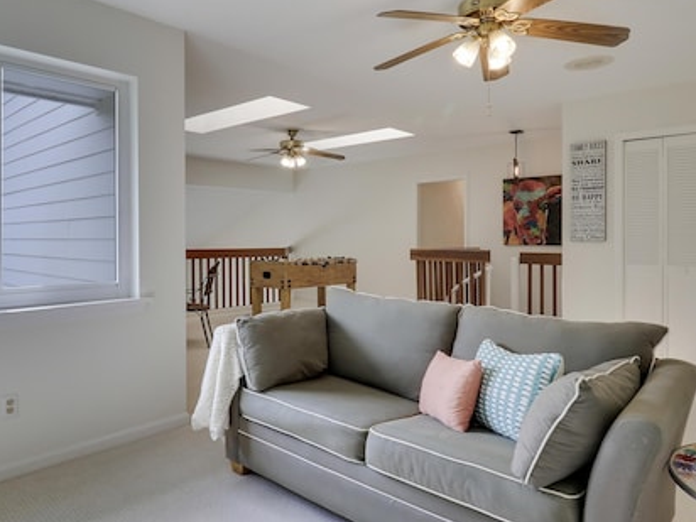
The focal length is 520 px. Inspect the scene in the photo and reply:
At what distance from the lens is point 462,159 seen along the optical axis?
7509mm

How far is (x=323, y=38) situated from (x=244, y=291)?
4856mm

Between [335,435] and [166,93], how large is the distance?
2270 mm

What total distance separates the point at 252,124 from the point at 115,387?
3635mm

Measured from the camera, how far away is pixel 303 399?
91.3 inches

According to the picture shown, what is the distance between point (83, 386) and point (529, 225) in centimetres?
568

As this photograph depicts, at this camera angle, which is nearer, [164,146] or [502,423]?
[502,423]

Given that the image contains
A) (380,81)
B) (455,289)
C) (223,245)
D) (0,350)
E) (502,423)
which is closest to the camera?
(502,423)

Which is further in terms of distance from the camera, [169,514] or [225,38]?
[225,38]

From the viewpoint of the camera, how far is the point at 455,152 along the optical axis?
758 cm

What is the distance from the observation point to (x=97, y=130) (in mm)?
2963

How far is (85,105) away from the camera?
2923 millimetres

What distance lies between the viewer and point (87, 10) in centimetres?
274

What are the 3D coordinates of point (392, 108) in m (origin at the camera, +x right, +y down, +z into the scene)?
(0.43, -1.52, 5.24)

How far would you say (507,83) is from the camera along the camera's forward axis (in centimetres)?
448

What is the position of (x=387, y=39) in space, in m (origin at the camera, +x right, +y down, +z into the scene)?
(0.25, -1.43, 3.38)

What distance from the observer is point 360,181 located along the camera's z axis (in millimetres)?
8621

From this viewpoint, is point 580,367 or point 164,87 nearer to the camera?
point 580,367

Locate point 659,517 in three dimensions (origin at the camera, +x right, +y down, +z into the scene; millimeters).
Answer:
(1022, 847, 1783)

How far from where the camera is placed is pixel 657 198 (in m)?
4.61

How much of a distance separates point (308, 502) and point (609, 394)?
4.50 ft

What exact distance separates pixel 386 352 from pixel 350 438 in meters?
0.62

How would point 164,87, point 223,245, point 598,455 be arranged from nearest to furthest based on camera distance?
point 598,455 < point 164,87 < point 223,245
